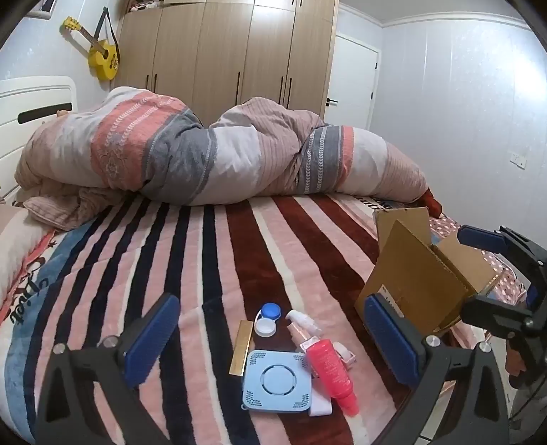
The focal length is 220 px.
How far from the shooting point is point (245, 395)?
18.7 centimetres

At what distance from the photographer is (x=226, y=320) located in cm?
30.4

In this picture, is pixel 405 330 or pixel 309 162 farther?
pixel 309 162

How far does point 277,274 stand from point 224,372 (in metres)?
0.204

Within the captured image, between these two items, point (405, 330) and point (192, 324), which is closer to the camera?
point (405, 330)

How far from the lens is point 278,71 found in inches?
67.74

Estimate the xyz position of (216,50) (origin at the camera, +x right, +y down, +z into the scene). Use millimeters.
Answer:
(-508, -1557, 1481)

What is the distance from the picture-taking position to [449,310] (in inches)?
6.29

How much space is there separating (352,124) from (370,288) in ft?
9.832

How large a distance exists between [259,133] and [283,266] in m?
0.414

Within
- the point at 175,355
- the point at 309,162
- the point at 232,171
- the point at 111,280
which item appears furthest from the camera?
the point at 309,162

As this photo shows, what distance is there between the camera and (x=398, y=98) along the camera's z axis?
210.4 centimetres

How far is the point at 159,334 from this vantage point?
8.2cm

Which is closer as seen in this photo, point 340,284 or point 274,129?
point 340,284

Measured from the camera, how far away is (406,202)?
0.797 meters

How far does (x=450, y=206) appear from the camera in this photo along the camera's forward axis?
1642mm

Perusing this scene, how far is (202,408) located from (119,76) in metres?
2.377

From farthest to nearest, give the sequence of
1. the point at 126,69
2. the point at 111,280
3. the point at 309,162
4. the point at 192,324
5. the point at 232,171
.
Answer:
the point at 126,69
the point at 309,162
the point at 232,171
the point at 111,280
the point at 192,324

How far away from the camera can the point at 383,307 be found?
0.299 feet

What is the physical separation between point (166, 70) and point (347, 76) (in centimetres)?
219.1

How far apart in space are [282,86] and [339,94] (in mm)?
1072

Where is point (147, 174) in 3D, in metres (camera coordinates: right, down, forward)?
(-0.296, -0.116, 0.447)

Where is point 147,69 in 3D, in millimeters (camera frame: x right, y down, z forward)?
(-1139, -1408, 1386)
